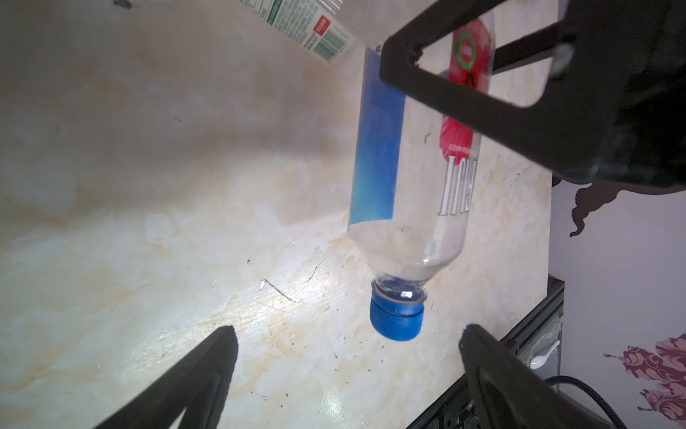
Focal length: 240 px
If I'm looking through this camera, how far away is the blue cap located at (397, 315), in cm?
12.2 cm
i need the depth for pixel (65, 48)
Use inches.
4.8 in
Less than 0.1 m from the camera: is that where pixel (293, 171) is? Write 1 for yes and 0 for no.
0
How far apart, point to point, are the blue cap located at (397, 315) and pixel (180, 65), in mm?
187 mm
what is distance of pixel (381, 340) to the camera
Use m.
0.260 m
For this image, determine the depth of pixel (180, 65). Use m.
0.147 m
